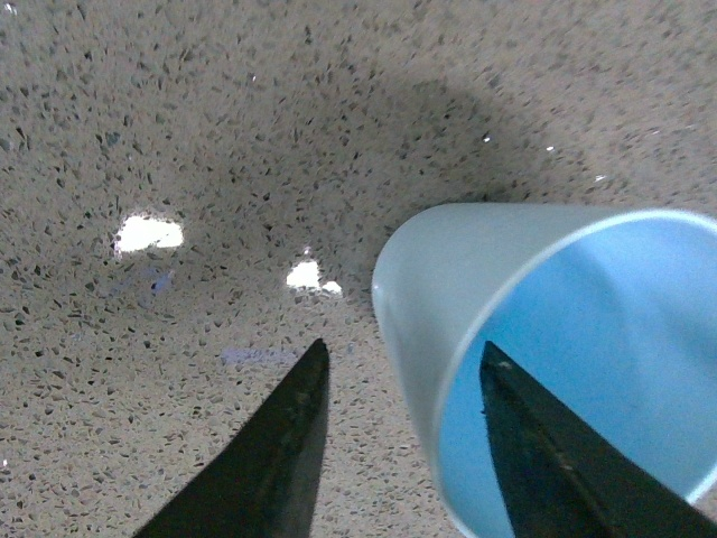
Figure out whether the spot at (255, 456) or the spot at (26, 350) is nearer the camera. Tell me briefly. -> Should be the spot at (255, 456).
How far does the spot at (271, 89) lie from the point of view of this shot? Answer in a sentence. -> I'd say 13.2 cm.
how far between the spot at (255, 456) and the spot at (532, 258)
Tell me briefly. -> About 5.6 cm apart.
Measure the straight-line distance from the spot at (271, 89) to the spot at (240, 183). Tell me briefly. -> Around 2.9 cm.
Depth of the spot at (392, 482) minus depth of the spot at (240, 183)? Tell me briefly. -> Around 4.8 cm, I think.
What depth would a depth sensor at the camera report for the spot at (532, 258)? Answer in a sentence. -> It's roughly 7.8 cm from the lens.
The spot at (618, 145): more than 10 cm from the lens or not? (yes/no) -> yes
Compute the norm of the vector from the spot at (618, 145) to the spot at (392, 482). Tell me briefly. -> Estimated: 16.0 cm.
